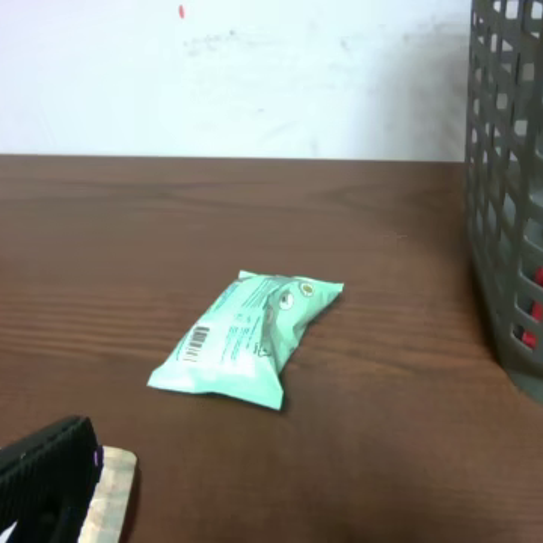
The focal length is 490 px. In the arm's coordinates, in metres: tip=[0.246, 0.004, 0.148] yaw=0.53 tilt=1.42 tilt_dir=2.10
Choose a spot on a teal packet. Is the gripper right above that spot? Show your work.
Teal packet: pixel (228, 356)
Going straight down, the gripper lands: below the image
Gap right in the image ≈ -0.060 m
Gap up in the image ≈ 0.151 m
Image right, in the arm's axes = (cos(yaw), sin(yaw)) = (cos(0.53), sin(0.53)) = (0.863, 0.506)
Image up, in the arm's axes = (-sin(yaw), cos(yaw)) = (-0.506, 0.863)
Move = gap right × image right + gap up × image up = -0.060 × (0.863, 0.506) + 0.151 × (-0.506, 0.863) = (-0.128, 0.100) m
New position = tip + move = (0.246, 0.004) + (-0.128, 0.100) = (0.118, 0.104) m
Distance to move = √((-0.128)² + 0.100²) = 0.162 m
Lined up (within 0.02 m)? 0.162 ≥ 0.02, so no
